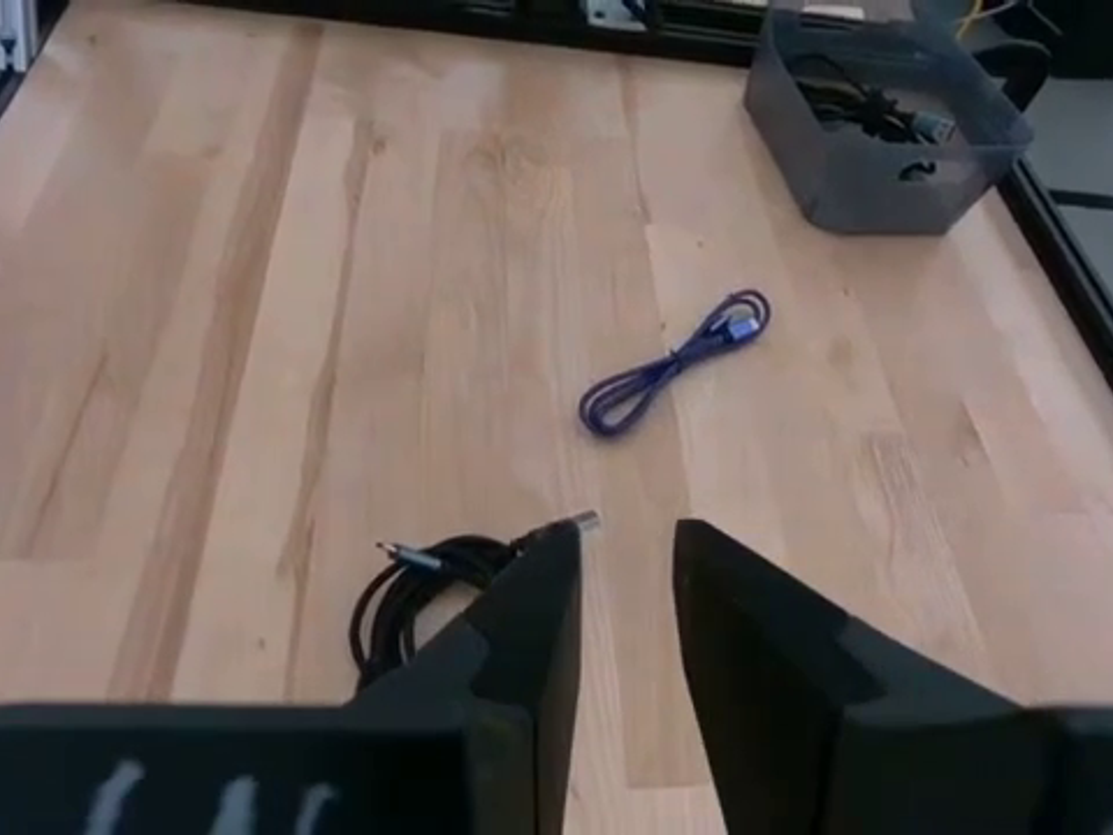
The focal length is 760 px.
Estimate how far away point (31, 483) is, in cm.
33.7
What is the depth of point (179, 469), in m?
0.351
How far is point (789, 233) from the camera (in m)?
0.518
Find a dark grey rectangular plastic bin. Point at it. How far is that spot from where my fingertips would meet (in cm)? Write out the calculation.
Where the fingertips would meet: at (622, 548), depth ≈ 10.9 cm
Dark grey rectangular plastic bin: at (859, 186), depth ≈ 48.9 cm
Ahead = object depth − fingertip depth = 48.9 − 10.9 = 38.0 cm
Right of the fingertips ≈ 19.2 cm
Down from the fingertips ≈ -17.1 cm
Total distance = √(ahead² + right² + down²) = √(38.0² + 19.2² + (-17.1)²) = 45.9 cm
